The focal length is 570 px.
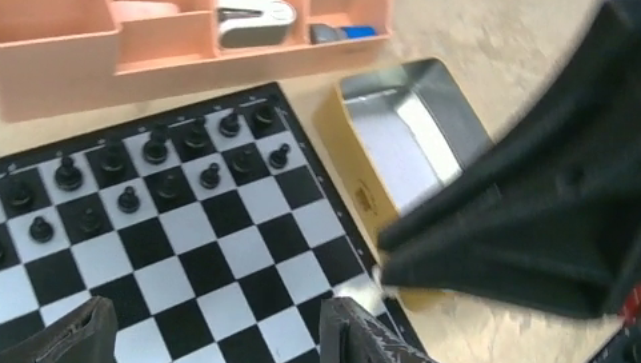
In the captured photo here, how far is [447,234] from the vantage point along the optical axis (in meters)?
0.213

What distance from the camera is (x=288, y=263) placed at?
0.412 metres

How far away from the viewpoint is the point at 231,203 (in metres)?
0.415

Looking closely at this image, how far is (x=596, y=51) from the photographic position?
0.192 meters

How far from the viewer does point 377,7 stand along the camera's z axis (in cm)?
52.0

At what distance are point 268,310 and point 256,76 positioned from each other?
0.197m

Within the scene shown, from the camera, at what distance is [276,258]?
409 mm

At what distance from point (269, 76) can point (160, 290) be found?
20.9 cm

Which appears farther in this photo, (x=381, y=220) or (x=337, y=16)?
(x=337, y=16)

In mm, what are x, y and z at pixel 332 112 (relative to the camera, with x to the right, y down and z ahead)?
(8, -54, 461)

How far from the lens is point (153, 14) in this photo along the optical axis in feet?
1.396

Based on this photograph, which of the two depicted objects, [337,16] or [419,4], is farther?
[419,4]

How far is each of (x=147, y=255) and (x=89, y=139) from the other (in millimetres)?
96

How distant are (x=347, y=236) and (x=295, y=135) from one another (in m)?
0.092

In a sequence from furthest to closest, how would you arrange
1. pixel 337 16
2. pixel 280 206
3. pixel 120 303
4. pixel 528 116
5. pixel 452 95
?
pixel 337 16, pixel 452 95, pixel 280 206, pixel 120 303, pixel 528 116

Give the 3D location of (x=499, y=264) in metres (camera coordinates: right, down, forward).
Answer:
(0.065, 0.031, 0.216)

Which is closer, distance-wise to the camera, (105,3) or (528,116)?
(528,116)

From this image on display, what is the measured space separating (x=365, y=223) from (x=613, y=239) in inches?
10.53

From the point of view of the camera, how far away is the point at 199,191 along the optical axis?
0.410 meters

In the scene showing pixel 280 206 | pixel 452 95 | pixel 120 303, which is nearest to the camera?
pixel 120 303

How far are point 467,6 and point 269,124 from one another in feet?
0.978

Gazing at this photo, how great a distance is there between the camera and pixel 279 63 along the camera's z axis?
477mm

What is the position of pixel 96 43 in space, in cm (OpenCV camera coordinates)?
(-14.5, -8.9, 36.1)
